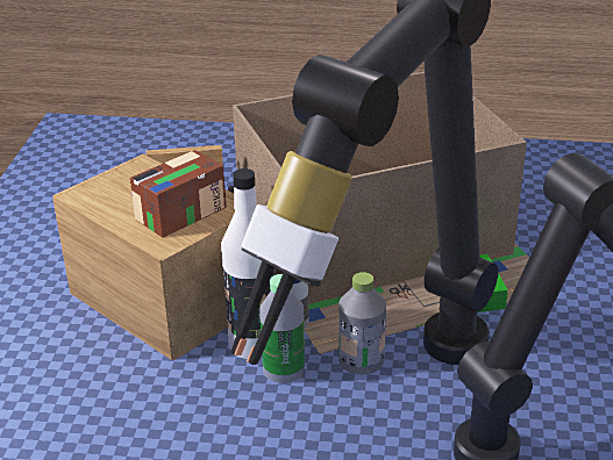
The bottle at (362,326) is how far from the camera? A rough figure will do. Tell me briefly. Relative to the camera, the bottle at (362,326) sits at a depth of 1.5 meters.
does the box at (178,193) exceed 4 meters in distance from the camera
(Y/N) N
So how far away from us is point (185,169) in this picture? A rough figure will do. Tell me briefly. Point (185,169) appears at a camera distance of 1.6 meters.
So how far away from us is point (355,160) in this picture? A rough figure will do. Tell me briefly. Point (355,160) lies at roughly 2.0 meters from the camera.
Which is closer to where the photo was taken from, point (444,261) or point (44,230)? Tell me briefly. The nearer to the camera, of point (444,261) and point (44,230), is point (444,261).
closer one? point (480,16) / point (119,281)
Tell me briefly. Between point (480,16) and point (119,281), the one that comes first in depth is point (480,16).
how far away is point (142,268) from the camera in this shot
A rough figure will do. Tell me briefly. Point (142,268) has a depth from the camera of 1.5 meters.
